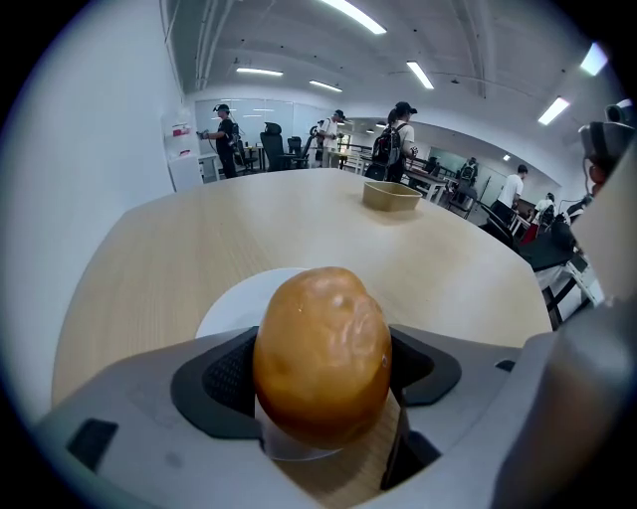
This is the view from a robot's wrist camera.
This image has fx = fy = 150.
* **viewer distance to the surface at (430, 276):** 0.174 m.
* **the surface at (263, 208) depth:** 0.292 m.
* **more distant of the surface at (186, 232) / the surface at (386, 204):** The surface at (386, 204).
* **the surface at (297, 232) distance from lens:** 0.230 m.
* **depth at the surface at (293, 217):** 0.268 m.
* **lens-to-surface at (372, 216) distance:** 0.305 m.
